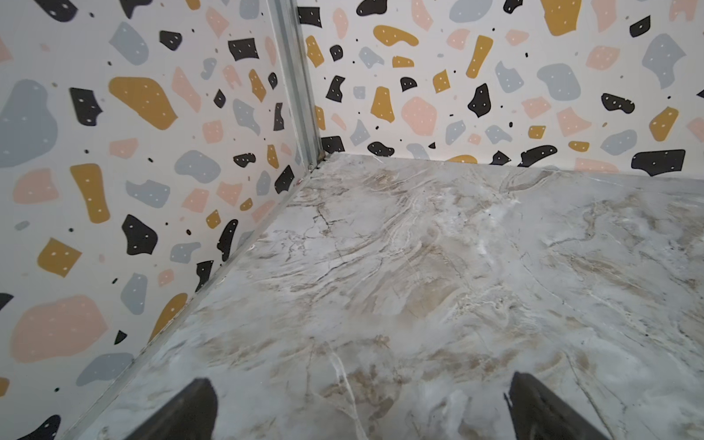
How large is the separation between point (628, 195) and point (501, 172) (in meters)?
0.142

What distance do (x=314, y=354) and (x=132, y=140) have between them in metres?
0.248

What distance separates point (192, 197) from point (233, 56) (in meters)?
0.173

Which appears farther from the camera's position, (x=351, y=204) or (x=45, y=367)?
(x=351, y=204)

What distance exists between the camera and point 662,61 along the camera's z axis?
0.336 metres

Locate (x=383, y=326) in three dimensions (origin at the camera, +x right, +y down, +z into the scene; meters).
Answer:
(0.027, 0.084, 0.249)

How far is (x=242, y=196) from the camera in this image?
421mm

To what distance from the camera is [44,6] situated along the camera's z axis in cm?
22.3

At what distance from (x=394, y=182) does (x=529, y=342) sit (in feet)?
0.835

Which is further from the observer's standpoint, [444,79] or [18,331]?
[444,79]

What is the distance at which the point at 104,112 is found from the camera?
0.867 ft

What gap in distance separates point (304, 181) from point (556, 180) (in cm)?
35.0

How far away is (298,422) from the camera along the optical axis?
0.664 ft

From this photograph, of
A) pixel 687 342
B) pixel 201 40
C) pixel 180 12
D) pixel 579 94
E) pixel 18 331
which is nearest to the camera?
pixel 687 342

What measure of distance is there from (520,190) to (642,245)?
13.0cm

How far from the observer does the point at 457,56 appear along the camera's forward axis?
0.400m

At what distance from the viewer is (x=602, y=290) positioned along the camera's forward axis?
0.817 ft

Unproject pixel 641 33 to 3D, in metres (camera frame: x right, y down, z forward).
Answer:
(0.332, -0.200, 0.327)

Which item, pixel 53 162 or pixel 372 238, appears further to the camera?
pixel 372 238

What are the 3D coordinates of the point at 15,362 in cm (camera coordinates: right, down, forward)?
(-24.9, 9.8, 23.2)

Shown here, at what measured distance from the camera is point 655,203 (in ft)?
1.069

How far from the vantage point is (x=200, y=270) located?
37.3 cm

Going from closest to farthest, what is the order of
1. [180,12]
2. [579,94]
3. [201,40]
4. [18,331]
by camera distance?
[18,331], [180,12], [201,40], [579,94]
